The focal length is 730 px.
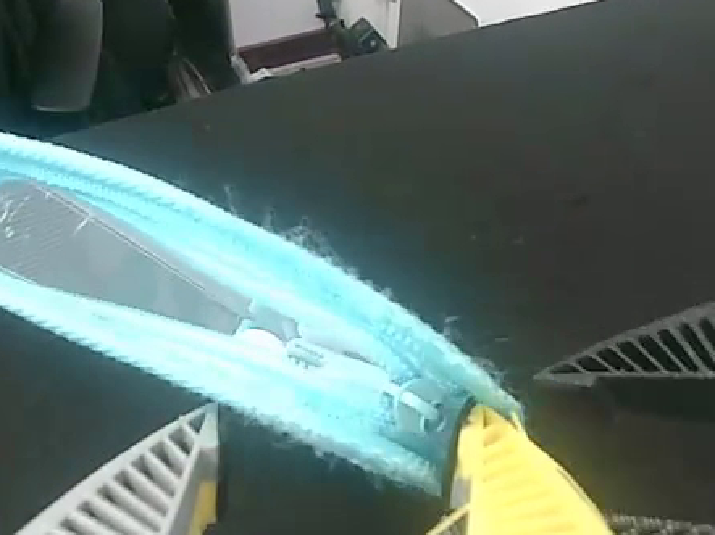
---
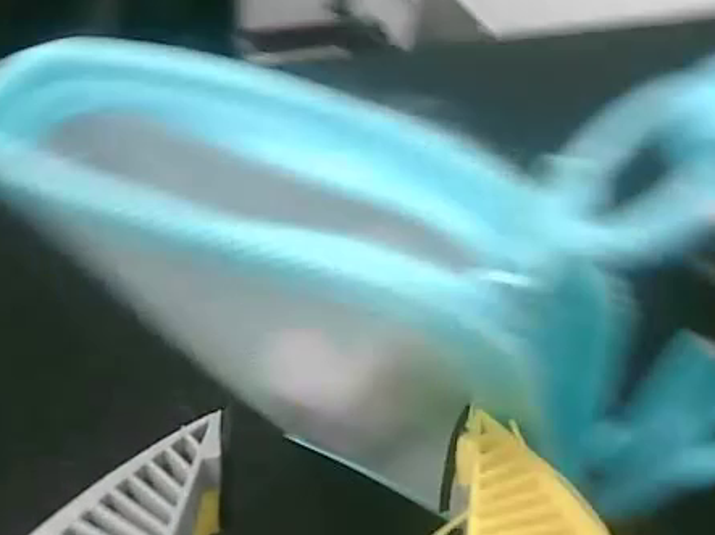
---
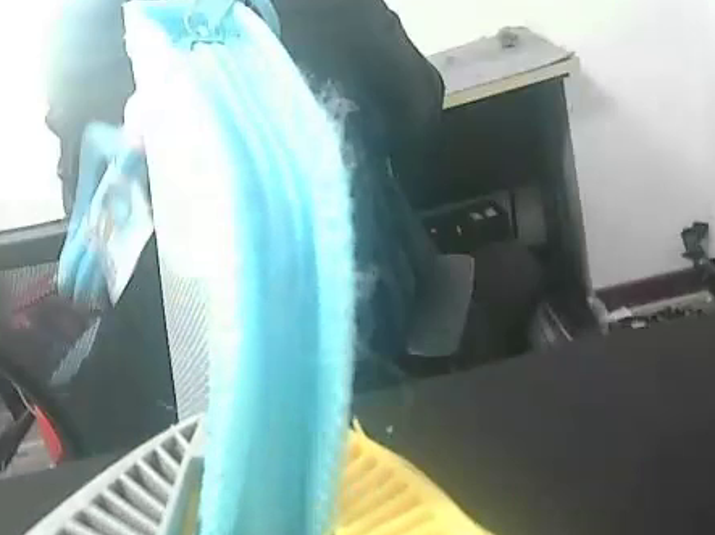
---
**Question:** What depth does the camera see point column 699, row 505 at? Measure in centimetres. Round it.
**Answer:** 41 centimeters

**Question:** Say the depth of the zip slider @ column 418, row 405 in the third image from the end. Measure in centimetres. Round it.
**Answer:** 14 centimeters

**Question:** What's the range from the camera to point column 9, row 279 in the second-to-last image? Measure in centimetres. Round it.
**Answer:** 37 centimeters

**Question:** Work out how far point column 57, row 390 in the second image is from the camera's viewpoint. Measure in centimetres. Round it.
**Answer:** 33 centimeters

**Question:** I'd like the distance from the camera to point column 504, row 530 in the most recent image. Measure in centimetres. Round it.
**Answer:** 43 centimeters

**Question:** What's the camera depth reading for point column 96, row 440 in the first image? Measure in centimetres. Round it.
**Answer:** 33 centimeters

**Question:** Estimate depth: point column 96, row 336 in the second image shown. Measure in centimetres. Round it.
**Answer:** 35 centimeters

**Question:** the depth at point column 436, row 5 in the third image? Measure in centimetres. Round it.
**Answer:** 170 centimeters

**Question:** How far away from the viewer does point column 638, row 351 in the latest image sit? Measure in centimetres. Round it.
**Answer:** 57 centimeters

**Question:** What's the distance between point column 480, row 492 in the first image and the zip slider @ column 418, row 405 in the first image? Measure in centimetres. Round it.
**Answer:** 3 centimeters

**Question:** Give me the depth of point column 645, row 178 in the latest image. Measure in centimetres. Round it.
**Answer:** 182 centimeters

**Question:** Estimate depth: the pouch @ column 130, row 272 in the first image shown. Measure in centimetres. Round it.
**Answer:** 15 centimeters

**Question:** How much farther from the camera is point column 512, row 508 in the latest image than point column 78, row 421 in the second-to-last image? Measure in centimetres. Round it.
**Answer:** 13 centimeters

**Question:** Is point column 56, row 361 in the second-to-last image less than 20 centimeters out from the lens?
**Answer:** No

